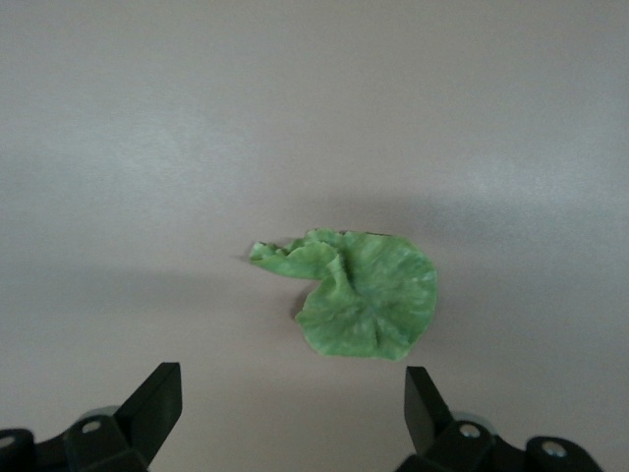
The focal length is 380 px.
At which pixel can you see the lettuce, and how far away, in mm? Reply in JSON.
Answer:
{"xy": [368, 296], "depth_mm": 303}

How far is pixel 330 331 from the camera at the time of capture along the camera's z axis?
0.30 meters

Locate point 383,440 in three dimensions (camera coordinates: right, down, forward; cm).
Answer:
(5.7, 17.1, 32.4)

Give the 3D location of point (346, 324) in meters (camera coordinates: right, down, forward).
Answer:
(0.023, 0.068, 0.304)

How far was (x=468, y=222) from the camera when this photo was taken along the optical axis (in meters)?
0.30

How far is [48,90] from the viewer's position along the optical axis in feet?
0.90

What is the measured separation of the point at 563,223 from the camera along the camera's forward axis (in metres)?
0.30

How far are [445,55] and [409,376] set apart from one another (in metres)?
0.24

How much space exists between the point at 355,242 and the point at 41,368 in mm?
269

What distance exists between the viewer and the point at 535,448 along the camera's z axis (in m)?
0.10

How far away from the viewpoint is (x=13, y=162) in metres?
0.28

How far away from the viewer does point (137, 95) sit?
27.7 centimetres

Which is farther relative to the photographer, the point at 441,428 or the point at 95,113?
the point at 95,113

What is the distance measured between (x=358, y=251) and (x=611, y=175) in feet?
0.70

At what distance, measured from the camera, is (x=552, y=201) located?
11.90 inches

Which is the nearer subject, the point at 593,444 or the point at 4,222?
the point at 4,222

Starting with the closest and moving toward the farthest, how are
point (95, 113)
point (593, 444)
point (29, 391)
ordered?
point (95, 113) → point (29, 391) → point (593, 444)

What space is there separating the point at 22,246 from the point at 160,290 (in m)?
0.11
